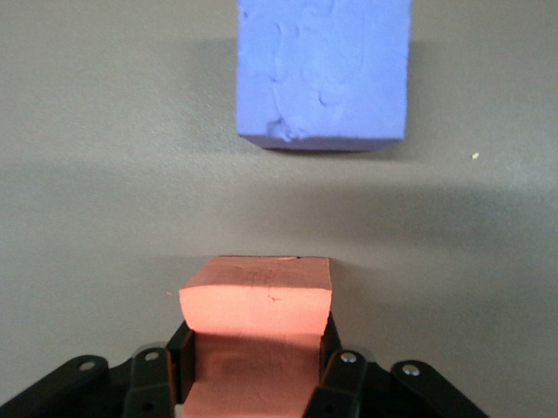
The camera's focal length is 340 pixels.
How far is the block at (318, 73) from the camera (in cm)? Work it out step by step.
True size ≈ 6.0 cm
Edges: (237, 72), (407, 75)
Size in the image = √((407 - 237)² + (75 - 72)²) = 170 px
Depth = focal length · true size / size in the image = 340 · 6.0 / 170 = 12.0 cm
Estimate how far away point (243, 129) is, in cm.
12.5
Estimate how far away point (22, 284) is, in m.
0.206
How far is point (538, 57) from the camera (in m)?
0.166
